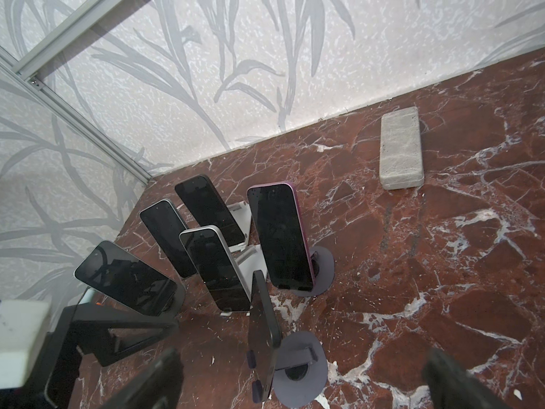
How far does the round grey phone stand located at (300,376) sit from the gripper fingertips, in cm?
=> 27
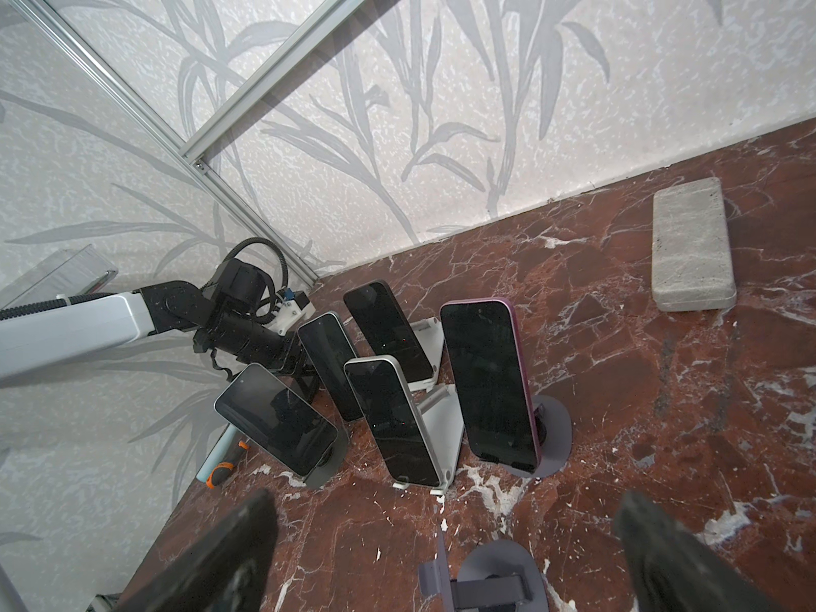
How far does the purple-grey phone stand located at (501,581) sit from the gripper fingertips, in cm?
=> 24
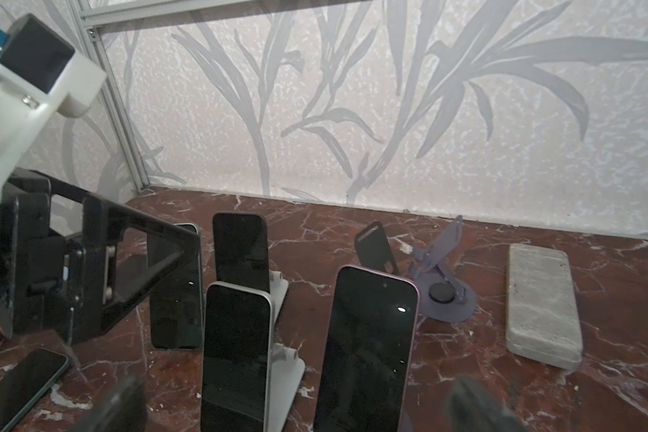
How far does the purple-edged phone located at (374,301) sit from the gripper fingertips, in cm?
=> 20
